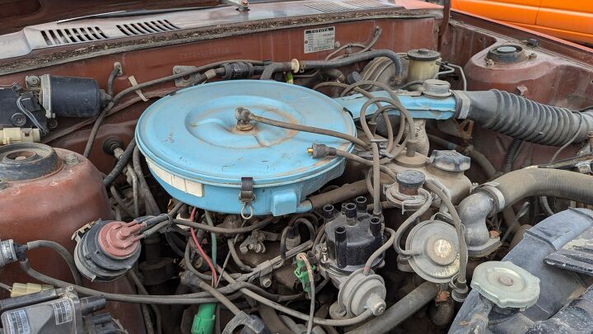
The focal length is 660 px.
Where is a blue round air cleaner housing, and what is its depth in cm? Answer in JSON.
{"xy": [241, 151], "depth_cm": 86.2}
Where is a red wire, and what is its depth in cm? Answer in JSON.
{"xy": [202, 250], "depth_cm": 91.7}
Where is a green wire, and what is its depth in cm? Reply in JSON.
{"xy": [212, 237], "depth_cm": 91.2}
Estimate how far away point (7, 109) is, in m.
0.927
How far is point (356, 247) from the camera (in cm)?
81.1
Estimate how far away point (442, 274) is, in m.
0.817
